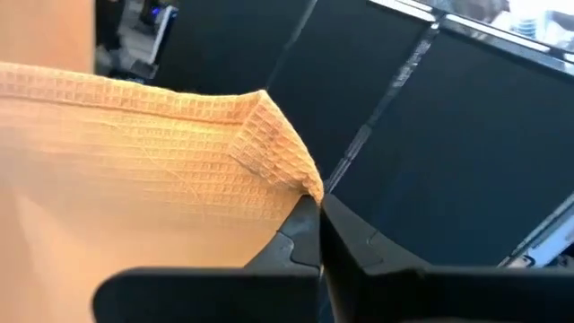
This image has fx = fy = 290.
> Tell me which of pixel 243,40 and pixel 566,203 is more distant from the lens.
pixel 243,40
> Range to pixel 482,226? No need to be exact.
4 ft
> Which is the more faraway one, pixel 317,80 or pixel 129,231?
pixel 317,80
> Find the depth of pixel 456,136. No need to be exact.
4 ft
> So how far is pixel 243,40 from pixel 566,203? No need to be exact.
7 ft
